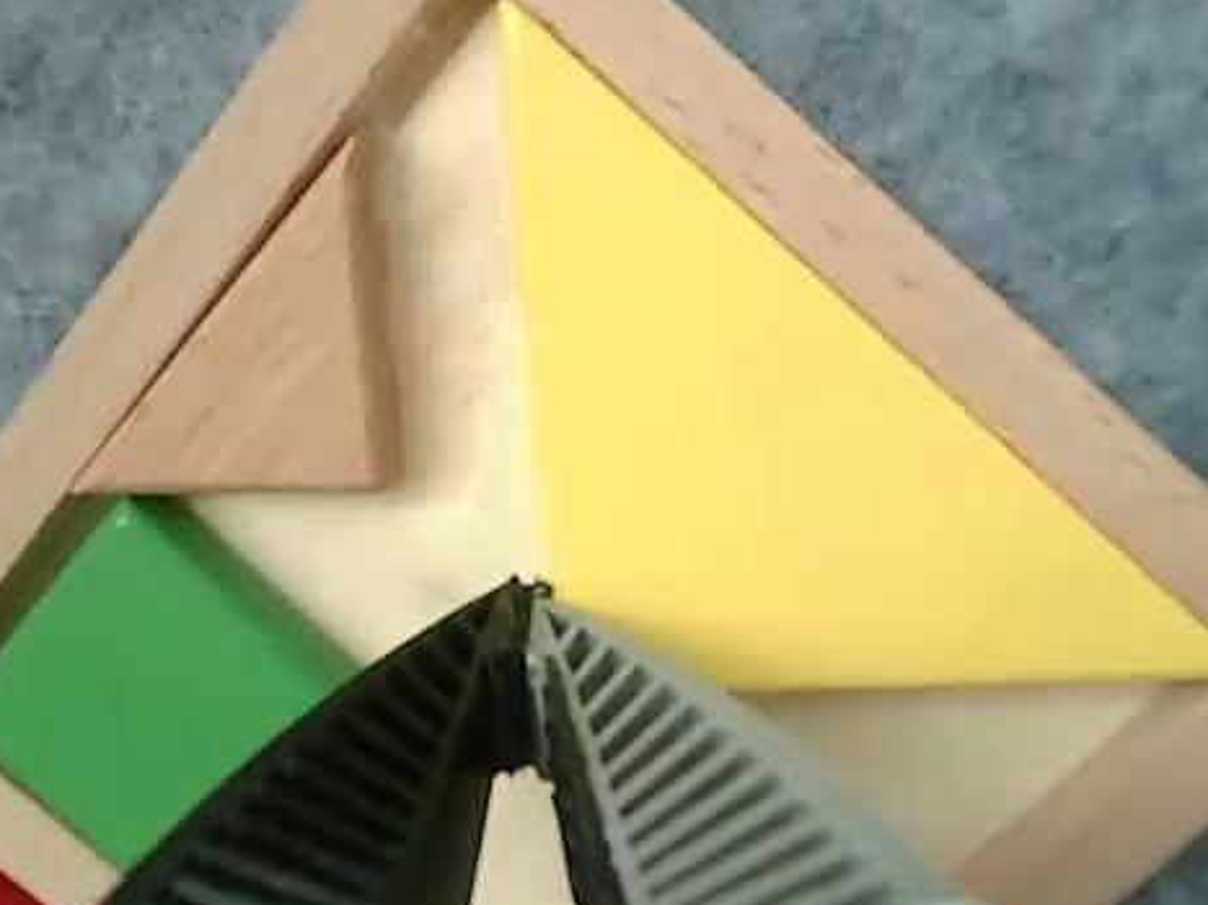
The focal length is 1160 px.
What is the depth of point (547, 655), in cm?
11.6
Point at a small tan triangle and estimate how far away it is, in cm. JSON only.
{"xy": [272, 396], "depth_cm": 12.1}
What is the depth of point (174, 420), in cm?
12.4
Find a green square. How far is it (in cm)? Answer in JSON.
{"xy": [159, 665], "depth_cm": 13.1}
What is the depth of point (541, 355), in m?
0.12
